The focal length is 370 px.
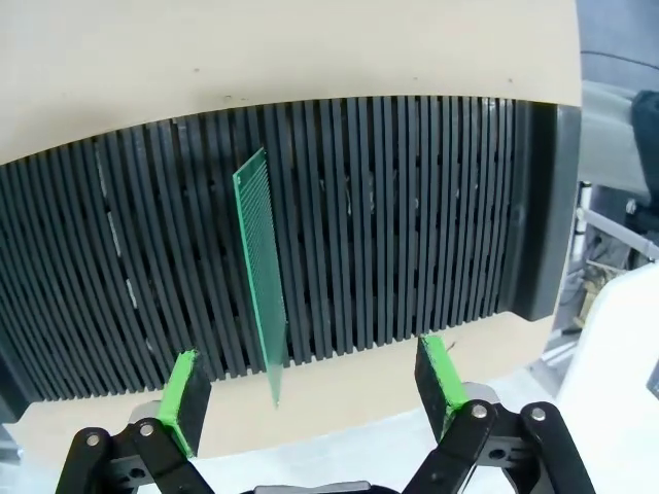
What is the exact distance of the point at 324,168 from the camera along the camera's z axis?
8.41 inches

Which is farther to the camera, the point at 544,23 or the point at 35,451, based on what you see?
the point at 35,451

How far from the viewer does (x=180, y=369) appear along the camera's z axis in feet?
0.386

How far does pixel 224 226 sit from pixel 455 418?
0.164 m

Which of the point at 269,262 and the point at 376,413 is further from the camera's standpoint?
the point at 376,413

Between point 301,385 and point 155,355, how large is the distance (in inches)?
4.78

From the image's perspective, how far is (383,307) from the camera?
0.263 metres

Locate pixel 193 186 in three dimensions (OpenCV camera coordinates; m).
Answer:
(-0.077, -0.038, 0.197)

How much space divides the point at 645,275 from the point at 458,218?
427 mm

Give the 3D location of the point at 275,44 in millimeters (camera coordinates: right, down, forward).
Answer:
(-33, -125, 197)

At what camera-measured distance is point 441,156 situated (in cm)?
23.1

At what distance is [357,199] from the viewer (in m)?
0.226

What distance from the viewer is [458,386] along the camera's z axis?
10.7 cm

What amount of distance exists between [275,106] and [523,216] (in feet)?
0.653

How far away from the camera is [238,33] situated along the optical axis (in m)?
0.189

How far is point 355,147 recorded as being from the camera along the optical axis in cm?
21.6

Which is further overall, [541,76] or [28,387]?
[541,76]

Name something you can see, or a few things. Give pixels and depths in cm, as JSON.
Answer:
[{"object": "long black ribbed rack", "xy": [412, 206], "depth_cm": 23.7}]
